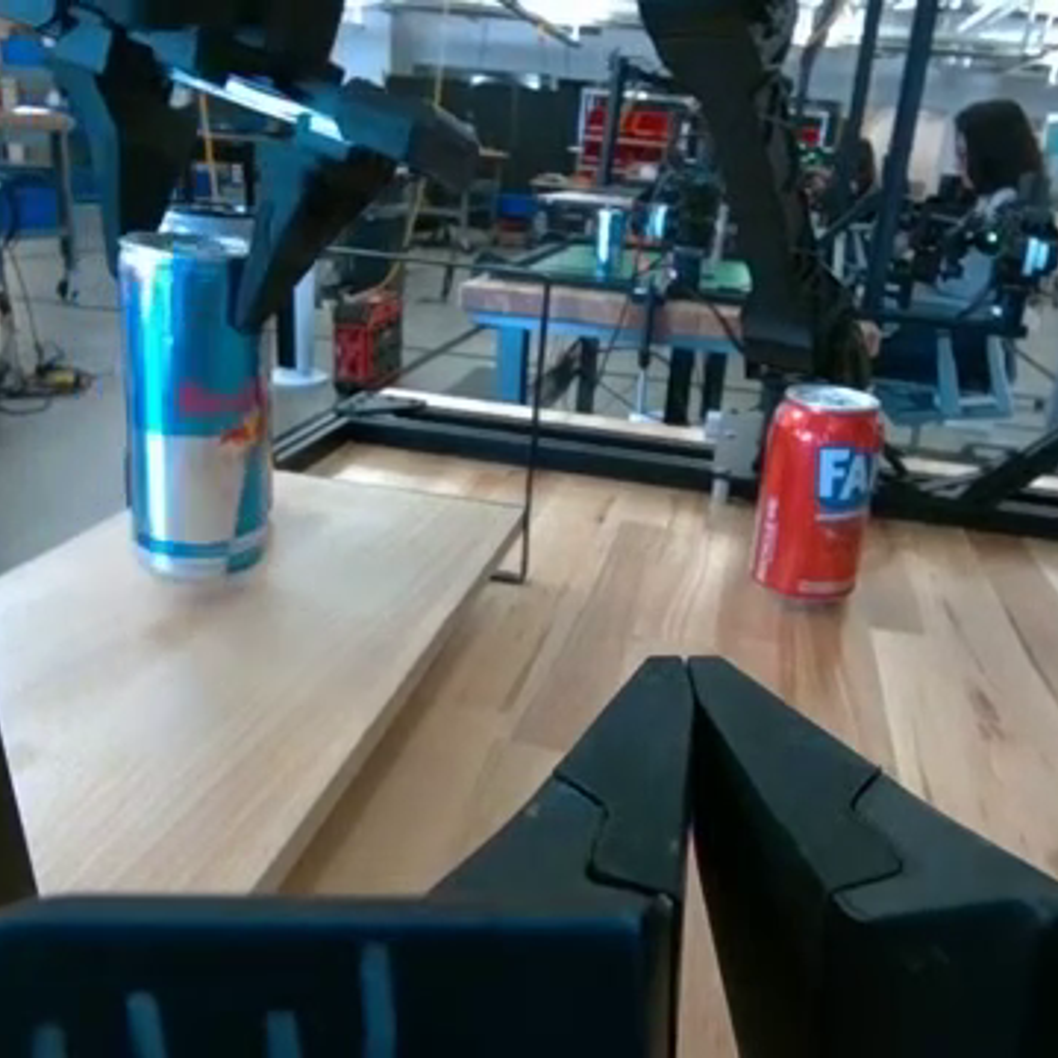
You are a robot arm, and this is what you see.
For the blue can at 195,377, is its width over 0.11 m? Write 1 for yes and 0 for no.
0

Check which of the red can at 827,424 and the blue can at 195,377 is farther from the camera.
Measured from the camera, the farther of the red can at 827,424 and the blue can at 195,377 is the red can.

What's the span of the blue can at 195,377 along its longest direction? Use m.
The longest measurement of the blue can at 195,377 is around 0.146 m.

